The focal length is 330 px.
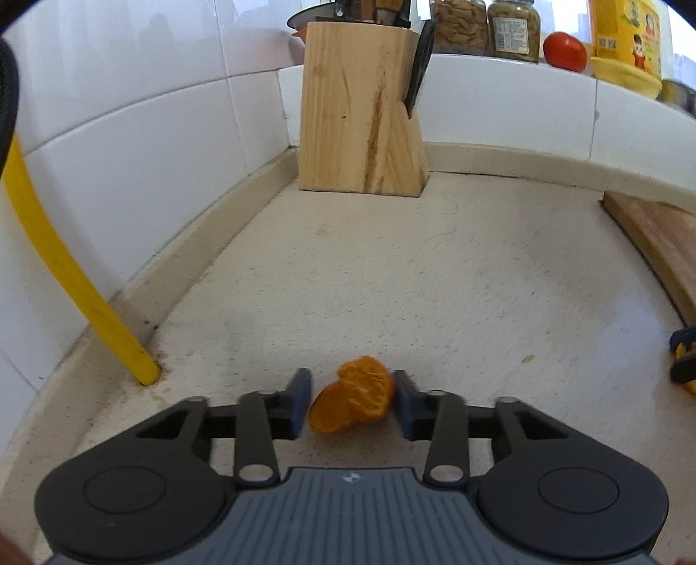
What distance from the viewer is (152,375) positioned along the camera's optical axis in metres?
0.180

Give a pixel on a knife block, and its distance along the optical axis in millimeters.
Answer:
(360, 113), 299 millimeters

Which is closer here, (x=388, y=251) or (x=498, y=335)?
(x=498, y=335)

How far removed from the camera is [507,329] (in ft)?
0.608

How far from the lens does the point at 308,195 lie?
1.244 feet

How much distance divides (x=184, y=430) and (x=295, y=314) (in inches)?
5.86

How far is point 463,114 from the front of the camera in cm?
35.8

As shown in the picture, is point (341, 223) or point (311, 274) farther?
point (341, 223)

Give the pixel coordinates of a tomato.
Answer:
(564, 50)

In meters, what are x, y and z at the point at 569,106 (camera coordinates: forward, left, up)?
(0.298, -0.293, 0.259)

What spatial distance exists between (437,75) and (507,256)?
0.880 ft

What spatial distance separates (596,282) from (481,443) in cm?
18.0

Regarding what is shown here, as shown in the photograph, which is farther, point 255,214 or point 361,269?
point 255,214

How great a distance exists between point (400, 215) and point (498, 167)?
189 millimetres

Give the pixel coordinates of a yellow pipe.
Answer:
(65, 264)

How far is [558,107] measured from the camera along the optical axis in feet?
1.003

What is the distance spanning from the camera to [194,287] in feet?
0.842

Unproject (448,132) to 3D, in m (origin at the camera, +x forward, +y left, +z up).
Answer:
(0.380, -0.131, 0.226)

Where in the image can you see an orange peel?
(353,402)

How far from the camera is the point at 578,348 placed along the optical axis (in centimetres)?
16.4

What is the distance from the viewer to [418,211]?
0.318m
